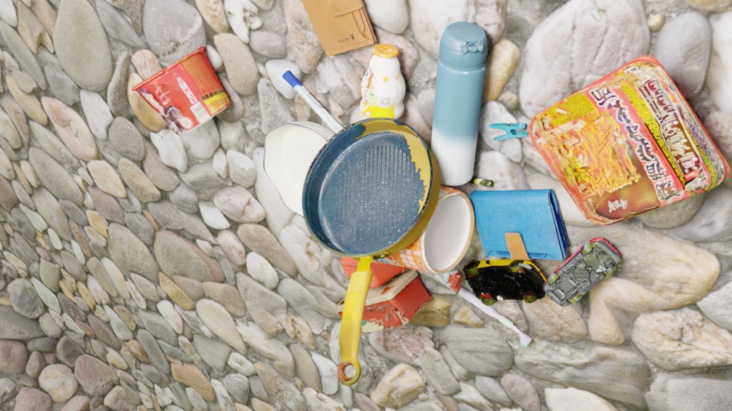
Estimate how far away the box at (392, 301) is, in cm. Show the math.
Edge pixels: (361, 329), (429, 293)
True size parallel to the image plane ≈ 13.6 cm
Apparent size = √((429 − 361)² + (329 − 293)²) = 77 px
Focal length ≈ 650 px
Distance = focal length × true size ÷ apparent size = 650 × 13.6 ÷ 77 = 114.8 cm
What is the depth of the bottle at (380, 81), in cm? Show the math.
Edge pixels: (385, 43), (383, 117)
True size parallel to the image plane ≈ 10.4 cm
Apparent size = √((385 − 383)² + (117 − 43)²) = 74 px
Distance = focal length × true size ÷ apparent size = 650 × 10.4 ÷ 74 = 91.4 cm
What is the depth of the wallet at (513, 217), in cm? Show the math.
Edge pixels: (475, 224), (564, 224)
True size parallel to the image plane ≈ 12.6 cm
Apparent size = 564 − 475 = 89 px
Distance = focal length × true size ÷ apparent size = 650 × 12.6 ÷ 89 = 92.0 cm
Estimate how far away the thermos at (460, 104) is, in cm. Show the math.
Edge pixels: (467, 21), (448, 184)
True size parallel to the image plane ≈ 21.7 cm
Apparent size = √((467 − 448)² + (184 − 21)²) = 164 px
Distance = focal length × true size ÷ apparent size = 650 × 21.7 ÷ 164 = 86.0 cm
